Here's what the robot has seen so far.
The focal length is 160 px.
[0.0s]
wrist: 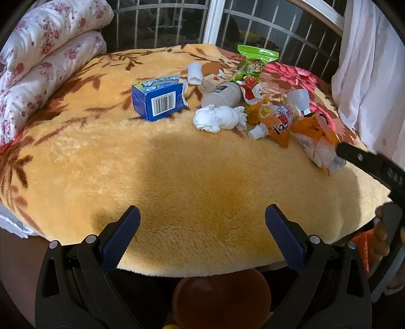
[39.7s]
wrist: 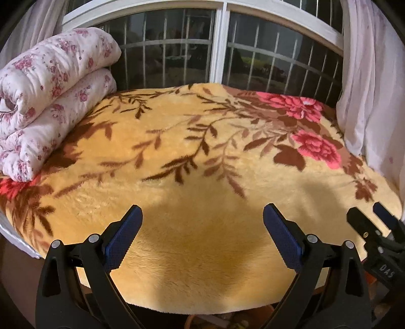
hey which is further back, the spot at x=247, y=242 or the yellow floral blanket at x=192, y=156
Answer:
yellow floral blanket at x=192, y=156
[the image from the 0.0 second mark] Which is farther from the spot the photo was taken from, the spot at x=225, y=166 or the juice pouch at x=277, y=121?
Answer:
juice pouch at x=277, y=121
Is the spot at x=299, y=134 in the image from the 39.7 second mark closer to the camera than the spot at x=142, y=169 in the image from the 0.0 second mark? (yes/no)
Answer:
no
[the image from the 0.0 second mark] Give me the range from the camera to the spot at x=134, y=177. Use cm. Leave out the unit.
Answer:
13.7
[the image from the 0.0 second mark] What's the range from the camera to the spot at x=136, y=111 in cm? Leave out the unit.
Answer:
21.8
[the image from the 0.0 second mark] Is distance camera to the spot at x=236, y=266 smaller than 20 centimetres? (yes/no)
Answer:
yes
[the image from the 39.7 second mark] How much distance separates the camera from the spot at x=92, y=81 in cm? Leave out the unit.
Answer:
37.0
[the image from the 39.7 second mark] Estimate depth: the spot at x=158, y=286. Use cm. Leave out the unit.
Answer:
12.5
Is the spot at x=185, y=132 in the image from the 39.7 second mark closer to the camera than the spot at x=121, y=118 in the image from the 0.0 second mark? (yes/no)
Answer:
no
